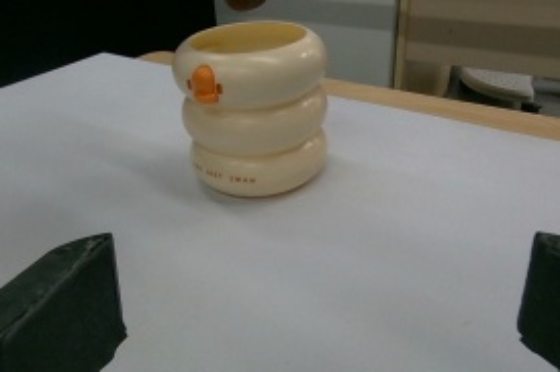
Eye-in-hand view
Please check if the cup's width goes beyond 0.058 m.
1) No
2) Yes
2)
